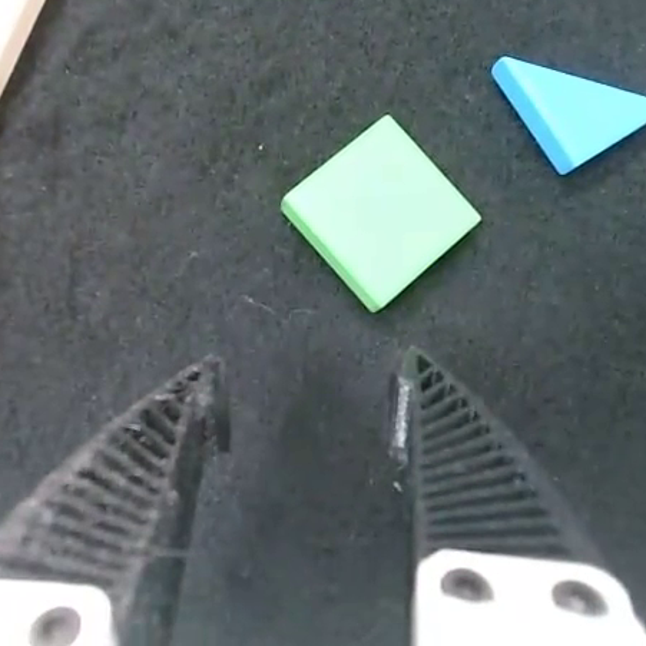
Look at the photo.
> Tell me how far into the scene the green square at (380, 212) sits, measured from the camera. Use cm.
Approximately 15.7 cm
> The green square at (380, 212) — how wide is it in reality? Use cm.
Approximately 3.6 cm
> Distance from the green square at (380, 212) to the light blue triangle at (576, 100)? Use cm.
Approximately 6.2 cm
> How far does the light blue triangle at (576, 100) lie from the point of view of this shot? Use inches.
Approximately 6.7 in
